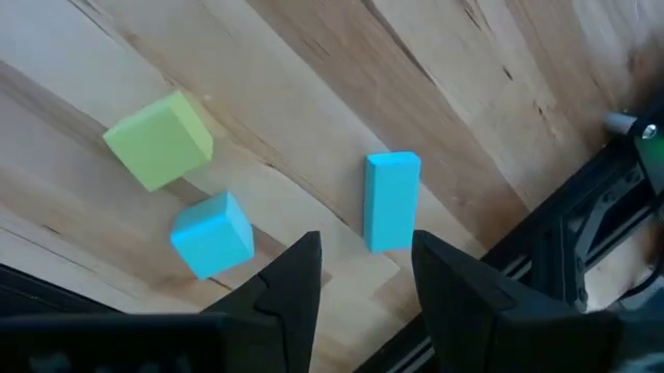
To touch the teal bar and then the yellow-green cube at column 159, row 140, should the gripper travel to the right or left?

Left.

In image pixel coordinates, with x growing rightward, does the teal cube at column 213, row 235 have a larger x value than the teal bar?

No.

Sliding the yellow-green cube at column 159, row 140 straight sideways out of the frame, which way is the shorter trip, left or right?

Left.

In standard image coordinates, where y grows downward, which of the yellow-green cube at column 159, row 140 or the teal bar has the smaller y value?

The yellow-green cube.

